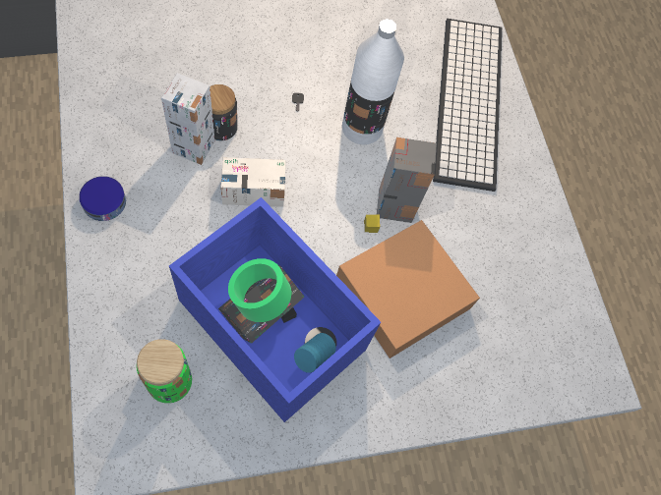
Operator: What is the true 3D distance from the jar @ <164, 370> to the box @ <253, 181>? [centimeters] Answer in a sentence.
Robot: A straight line from the jar @ <164, 370> to the box @ <253, 181> would be 41 cm long.
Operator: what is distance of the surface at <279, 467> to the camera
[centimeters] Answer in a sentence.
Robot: The surface at <279, 467> appears at a camera distance of 119 cm.
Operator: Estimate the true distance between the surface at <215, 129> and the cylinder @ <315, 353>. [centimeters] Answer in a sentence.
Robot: The real-world distance between the surface at <215, 129> and the cylinder @ <315, 353> is approximately 51 cm.
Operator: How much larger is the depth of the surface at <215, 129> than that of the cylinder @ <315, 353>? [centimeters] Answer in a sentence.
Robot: With the cylinder @ <315, 353> set to zero depth, the surface at <215, 129> sits at 21 cm.
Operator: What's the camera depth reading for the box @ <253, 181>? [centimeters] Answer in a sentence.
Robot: The range from the camera to the box @ <253, 181> is 133 cm.
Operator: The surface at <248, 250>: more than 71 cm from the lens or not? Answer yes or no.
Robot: Yes.
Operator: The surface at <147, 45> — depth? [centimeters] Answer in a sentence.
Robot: The surface at <147, 45> appears at a camera distance of 152 cm.
